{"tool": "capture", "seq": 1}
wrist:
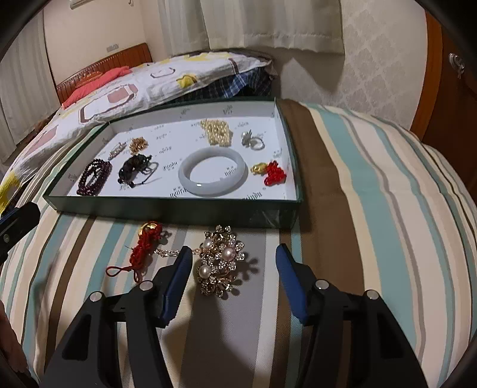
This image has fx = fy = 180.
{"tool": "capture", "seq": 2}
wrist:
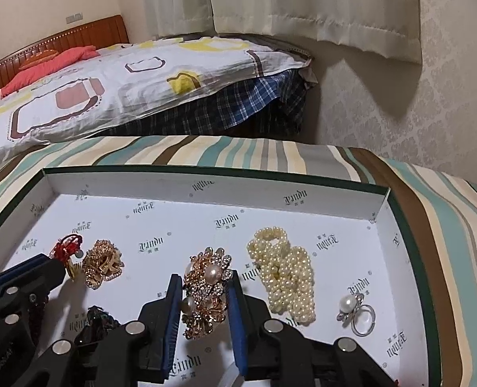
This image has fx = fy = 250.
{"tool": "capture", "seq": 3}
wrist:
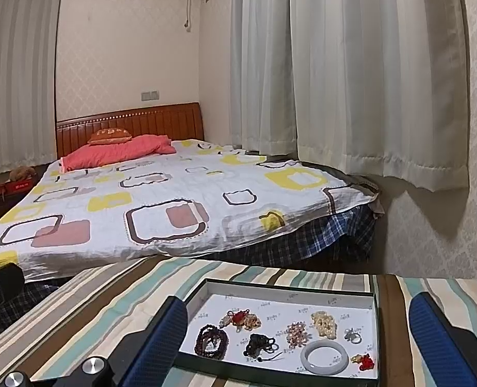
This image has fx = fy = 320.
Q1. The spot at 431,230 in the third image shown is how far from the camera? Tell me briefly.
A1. 954 mm, roughly.

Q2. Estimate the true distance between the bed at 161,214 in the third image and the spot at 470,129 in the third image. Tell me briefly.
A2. About 1019 mm.

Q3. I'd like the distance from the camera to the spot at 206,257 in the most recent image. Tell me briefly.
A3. About 925 mm from the camera.

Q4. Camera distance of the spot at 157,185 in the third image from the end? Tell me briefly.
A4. Approximately 186 mm.

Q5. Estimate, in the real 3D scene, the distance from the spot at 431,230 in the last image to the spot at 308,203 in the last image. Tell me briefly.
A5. It's about 460 mm.

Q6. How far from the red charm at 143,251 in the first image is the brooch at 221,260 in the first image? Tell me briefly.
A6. approx 64 mm

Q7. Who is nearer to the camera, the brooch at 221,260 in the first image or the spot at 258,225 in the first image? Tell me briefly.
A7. The brooch at 221,260 in the first image is in front.

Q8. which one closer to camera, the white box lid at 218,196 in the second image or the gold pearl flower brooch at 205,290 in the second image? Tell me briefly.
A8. The gold pearl flower brooch sits closer.

